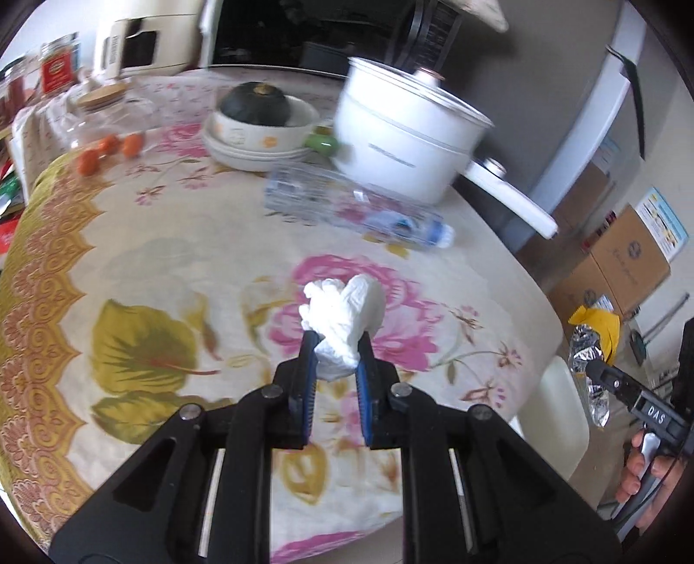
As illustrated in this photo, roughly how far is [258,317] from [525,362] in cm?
31.6

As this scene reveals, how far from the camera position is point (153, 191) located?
26.7 cm

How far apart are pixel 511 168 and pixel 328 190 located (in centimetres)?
48.1

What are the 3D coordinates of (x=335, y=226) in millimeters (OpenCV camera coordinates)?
(0, -55, 312)

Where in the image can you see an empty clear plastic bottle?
[356,206]

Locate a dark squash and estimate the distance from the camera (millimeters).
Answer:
(256, 115), 282 millimeters

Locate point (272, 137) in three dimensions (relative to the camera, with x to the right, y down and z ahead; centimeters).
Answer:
(-7.8, -16.8, 29.4)

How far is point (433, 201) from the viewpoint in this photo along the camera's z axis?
39.1cm

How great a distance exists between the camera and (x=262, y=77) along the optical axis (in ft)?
1.236

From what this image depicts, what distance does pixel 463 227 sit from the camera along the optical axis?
1.334 ft

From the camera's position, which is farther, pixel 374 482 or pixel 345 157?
pixel 345 157

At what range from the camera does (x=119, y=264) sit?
7.75 inches

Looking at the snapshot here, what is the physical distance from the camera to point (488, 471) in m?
0.040

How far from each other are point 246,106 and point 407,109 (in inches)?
7.78

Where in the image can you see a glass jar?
(100, 109)

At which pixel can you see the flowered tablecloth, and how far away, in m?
(174, 260), 0.221 m

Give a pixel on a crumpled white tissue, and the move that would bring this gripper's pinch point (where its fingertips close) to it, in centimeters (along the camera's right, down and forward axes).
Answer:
(343,315), offset (0.4, -1.7, -1.7)

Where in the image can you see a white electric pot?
(404, 130)

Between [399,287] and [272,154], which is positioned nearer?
[399,287]

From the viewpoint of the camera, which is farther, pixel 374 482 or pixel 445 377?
pixel 445 377

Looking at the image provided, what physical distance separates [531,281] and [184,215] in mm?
532

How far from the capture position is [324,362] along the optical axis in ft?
0.347

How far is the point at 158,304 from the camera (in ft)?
0.625
